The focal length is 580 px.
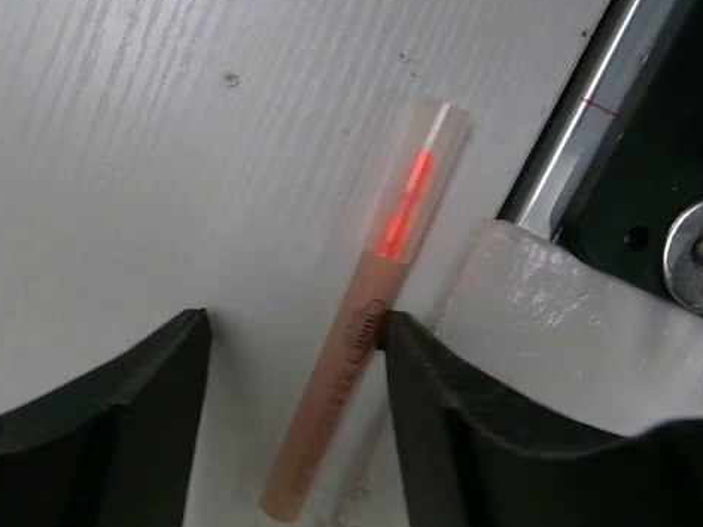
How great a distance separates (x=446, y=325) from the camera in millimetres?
149

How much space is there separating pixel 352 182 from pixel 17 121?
0.273 ft

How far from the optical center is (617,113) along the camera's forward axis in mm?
140

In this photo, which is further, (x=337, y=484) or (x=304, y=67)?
(x=337, y=484)

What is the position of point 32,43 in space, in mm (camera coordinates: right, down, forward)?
(-76, -52, 133)

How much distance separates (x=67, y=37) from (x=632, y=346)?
15.7cm

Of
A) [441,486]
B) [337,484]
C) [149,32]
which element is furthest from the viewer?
[337,484]

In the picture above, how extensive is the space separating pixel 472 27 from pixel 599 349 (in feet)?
0.28

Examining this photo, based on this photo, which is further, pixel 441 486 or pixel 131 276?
pixel 131 276

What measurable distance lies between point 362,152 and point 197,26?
0.161ft

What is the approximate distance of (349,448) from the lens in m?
0.15

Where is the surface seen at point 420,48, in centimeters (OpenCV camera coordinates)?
(1.6, -5.0, 13.7)

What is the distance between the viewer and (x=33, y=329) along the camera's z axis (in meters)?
0.15

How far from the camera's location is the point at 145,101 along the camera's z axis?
13.7 centimetres

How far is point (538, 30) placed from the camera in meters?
0.14

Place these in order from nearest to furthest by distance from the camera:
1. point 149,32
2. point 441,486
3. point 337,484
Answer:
point 441,486, point 149,32, point 337,484

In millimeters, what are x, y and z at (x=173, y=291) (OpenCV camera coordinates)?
(-45, 7, 146)

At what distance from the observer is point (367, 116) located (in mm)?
139

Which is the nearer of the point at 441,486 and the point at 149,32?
the point at 441,486

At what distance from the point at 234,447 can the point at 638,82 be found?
0.441 feet

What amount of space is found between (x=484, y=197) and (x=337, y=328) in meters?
0.05

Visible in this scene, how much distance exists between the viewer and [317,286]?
14.7cm

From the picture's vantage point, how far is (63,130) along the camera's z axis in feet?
0.45
